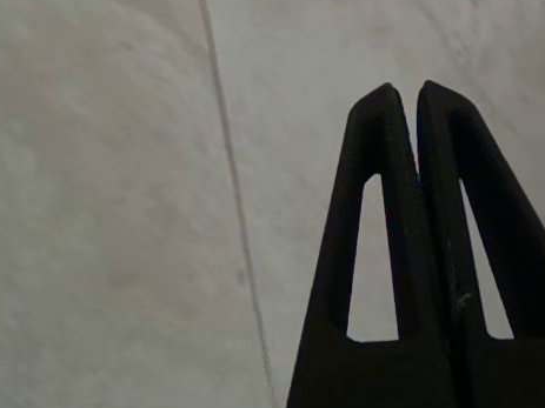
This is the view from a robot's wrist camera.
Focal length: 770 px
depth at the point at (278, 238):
56.2 centimetres.
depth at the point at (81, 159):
56.8 centimetres.
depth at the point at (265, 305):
56.3 centimetres.
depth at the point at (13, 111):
57.0 centimetres.
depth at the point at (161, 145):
56.4 centimetres.
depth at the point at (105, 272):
56.8 centimetres.
